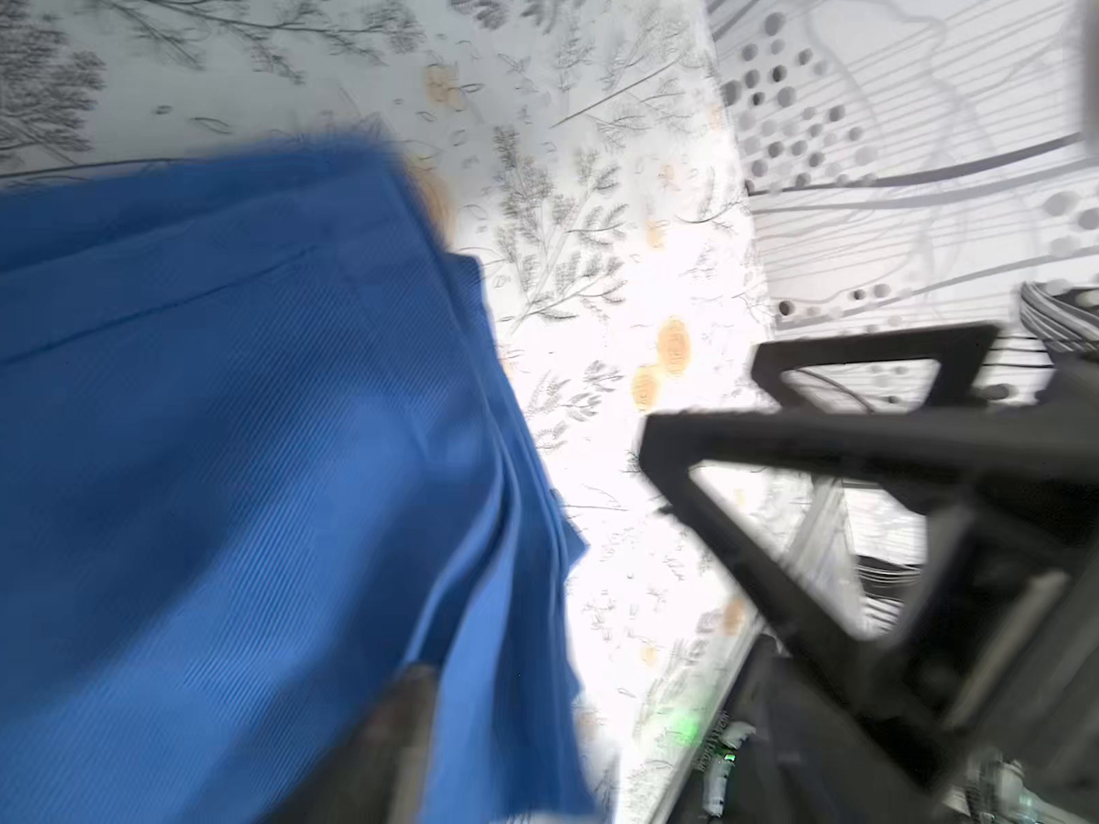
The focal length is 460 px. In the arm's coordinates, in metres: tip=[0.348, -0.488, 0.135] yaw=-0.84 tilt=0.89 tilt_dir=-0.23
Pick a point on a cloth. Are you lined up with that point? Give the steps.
Cloth: at (238, 505)
Where the gripper would land, going straight down: (370, 555)
Gap right in the image: about -0.043 m
Gap up in the image: about 0.027 m
Image right, in the arm's axes = (cos(yaw), sin(yaw)) = (cos(-0.84), sin(-0.84)) = (0.667, -0.745)
Image up, in the arm's axes = (-sin(yaw), cos(yaw)) = (0.745, 0.667)
Move = gap right * image right + gap up * image up = -0.043 * (0.667, -0.745) + 0.027 * (0.745, 0.667) = (-0.009, 0.050) m
Target = tip + move = (0.348, -0.488) + (-0.009, 0.050) = (0.339, -0.438) m
Distance to move = sqrt((-0.009)^2 + 0.050^2) = 0.051 m
Lined up (within 0.02 m)? 0.051 >= 0.02, so no
